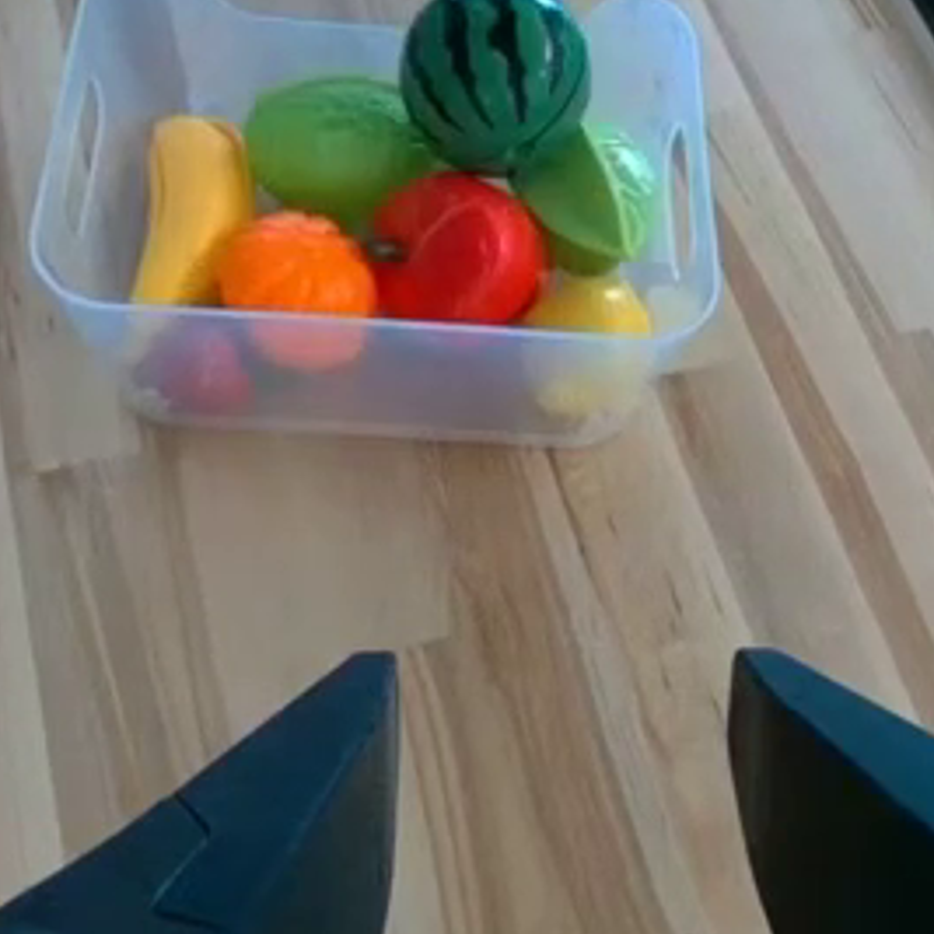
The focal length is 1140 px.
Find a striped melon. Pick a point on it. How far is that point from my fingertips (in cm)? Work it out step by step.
Where the fingertips would meet: at (576, 701), depth ≈ 10.9 cm
Striped melon: at (491, 64), depth ≈ 35.3 cm
Ahead = object depth - fingertip depth = 35.3 - 10.9 = 24.4 cm
Right of the fingertips ≈ -0.3 cm
Down from the fingertips ≈ -15.7 cm
Straight-line distance = sqrt(ahead^2 + right^2 + down^2) = sqrt(24.4^2 + (-0.3)^2 + (-15.7)^2) = 29.0 cm
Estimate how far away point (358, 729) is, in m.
0.09
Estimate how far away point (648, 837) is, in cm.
34.3
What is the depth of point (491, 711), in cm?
35.4
